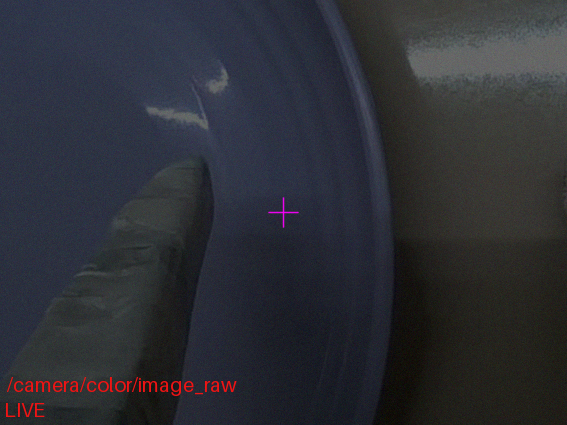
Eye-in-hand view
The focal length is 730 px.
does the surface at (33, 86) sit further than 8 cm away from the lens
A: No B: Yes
B
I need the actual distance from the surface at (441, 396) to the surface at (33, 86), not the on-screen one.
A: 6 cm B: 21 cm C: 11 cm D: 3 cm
C
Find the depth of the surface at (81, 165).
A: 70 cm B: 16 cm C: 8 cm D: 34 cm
B
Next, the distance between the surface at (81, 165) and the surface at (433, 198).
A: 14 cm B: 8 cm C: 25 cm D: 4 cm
B
